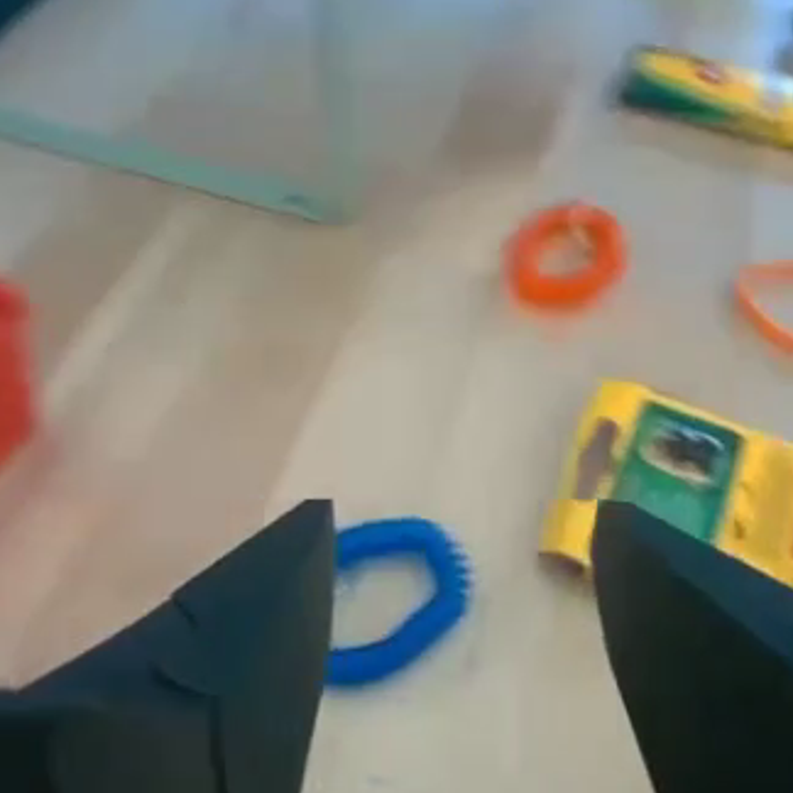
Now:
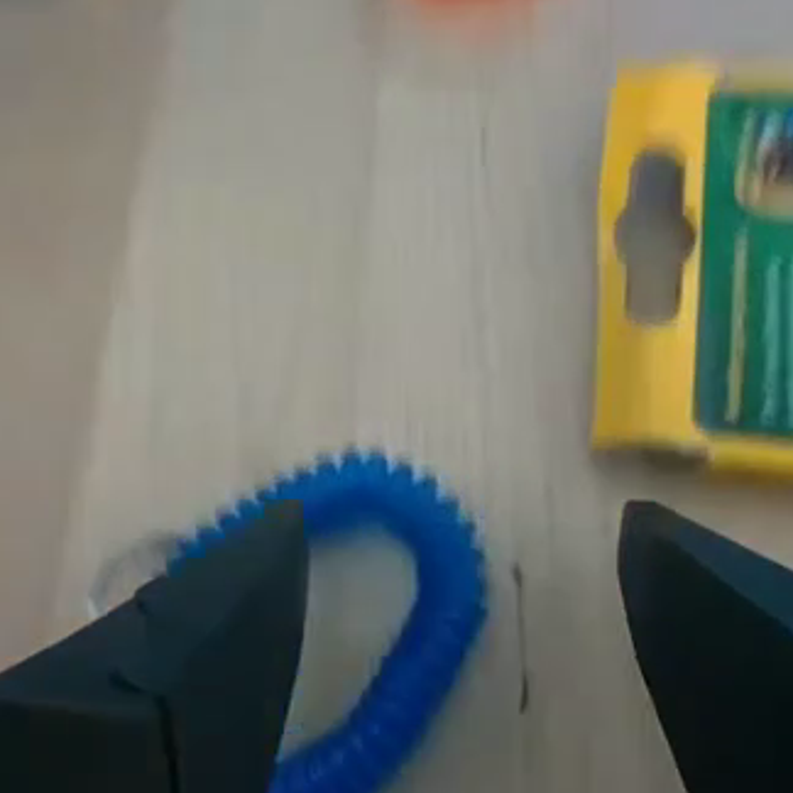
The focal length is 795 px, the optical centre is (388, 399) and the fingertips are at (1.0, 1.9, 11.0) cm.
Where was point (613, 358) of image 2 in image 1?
[560, 512]
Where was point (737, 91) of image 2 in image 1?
[656, 402]
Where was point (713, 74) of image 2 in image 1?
[646, 391]
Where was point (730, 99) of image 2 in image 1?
[652, 404]
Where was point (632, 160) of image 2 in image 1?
[595, 420]
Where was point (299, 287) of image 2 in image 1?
[411, 432]
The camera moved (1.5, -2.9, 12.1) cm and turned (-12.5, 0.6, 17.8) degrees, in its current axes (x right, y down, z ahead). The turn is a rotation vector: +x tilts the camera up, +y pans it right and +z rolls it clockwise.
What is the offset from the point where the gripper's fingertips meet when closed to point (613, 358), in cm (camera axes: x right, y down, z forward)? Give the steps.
Same point in image 1: (560, 512)
Lens distortion: small
With the camera's turn undone = (560, 512) rotated by (12.5, -0.6, -17.8) degrees = (551, 284)
Disparity in y = 284 - 358 = -74 px
Pixels from centre = 284 - 399 = -115 px
Depth = (focal length * move down - pixels from centre * move ahead) / disparity = (795 * (-2.9) - (-115) * 12.1) / (-74) = (-2305.5 - (-1391.5)) / (-74) = -914 / (-74) = 12.4 cm
Right of the camera = (x - centre x) * depth / focal length = (613 - 388) * 12.4 / 795 = 3.5 cm
Down from the camera = (y - centre y) * depth / focal length = (358 - 399) * 12.4 / 795 = -0.6 cm
From the fingertips = (right, down, depth) - fingertips = (3.5, -0.6, 12.4) - (1.0, 1.9, 11.0) = (2.5, -2.5, 1.4) cm
Between the fingers? no
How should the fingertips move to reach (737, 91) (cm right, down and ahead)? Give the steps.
Same point in image 1: (656, 402)
Lens distortion: small
With the camera's turn undone = (656, 402) rotated by (12.5, -0.6, -17.8) degrees = (616, 144)
Disparity in x = 616 - 737 = -121 px
Pixels from centre = 616 - 388 = 228 px
Depth = (focal length * move right - pixels from centre * move ahead) / disparity = (795 * 1.5 - 228 * 12.1) / (-121) = (1192.5 - 2758.8) / (-121) = -1566.3 / (-121) = 12.9 cm
Right of the camera = (x - centre x) * depth / focal length = (737 - 388) * 12.9 / 795 = 5.7 cm
Down from the camera = (y - centre y) * depth / focal length = (91 - 399) * 12.9 / 795 = -5.0 cm
From the fingertips = (right, down, depth) - fingertips = (5.7, -5.0, 12.9) - (1.0, 1.9, 11.0) = (4.7, -6.9, 1.9) cm
Between the fingers? no
